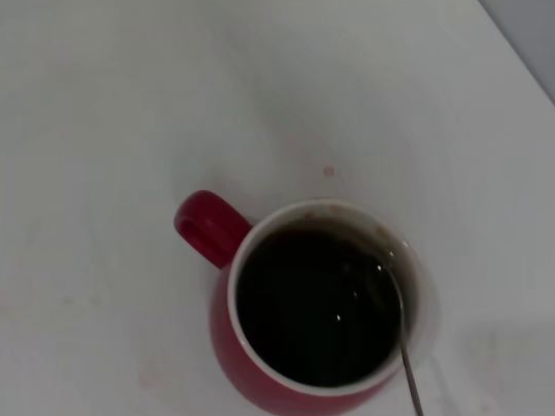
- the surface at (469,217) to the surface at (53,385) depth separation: 53 millimeters
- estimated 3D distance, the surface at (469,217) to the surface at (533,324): 66 millimeters
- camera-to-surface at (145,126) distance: 352 millimeters
